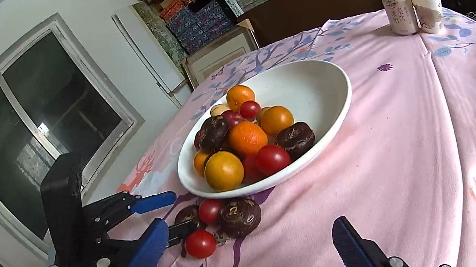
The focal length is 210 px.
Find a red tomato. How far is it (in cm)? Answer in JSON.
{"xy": [273, 157], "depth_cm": 17.8}
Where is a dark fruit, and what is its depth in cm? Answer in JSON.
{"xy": [239, 217], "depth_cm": 18.3}
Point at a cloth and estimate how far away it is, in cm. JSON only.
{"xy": [419, 165], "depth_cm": 13.2}
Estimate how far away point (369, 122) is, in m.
0.195
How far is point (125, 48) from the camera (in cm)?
114.7
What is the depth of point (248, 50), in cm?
118.6
